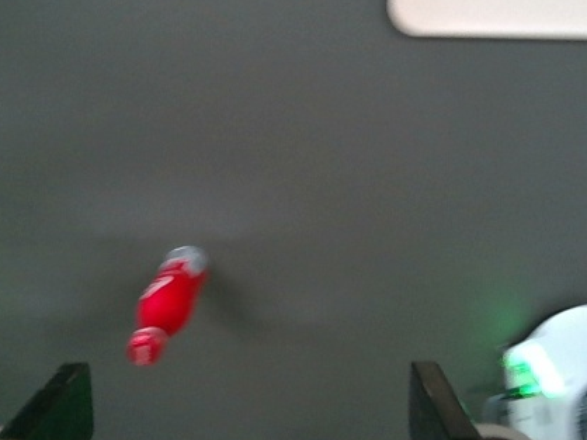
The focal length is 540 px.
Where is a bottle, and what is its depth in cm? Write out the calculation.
Pixel: (169, 305)
Endpoints: (145, 291), (187, 319)
Apparent size = sqrt((187 - 145)^2 + (319 - 291)^2) = 50 px
Real size ≈ 5.3 cm
Depth = focal length * real size / apparent size = 540 * 5.3 / 50 = 57.2 cm
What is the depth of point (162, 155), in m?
0.63
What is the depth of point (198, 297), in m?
0.68
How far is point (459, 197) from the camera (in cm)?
63.4
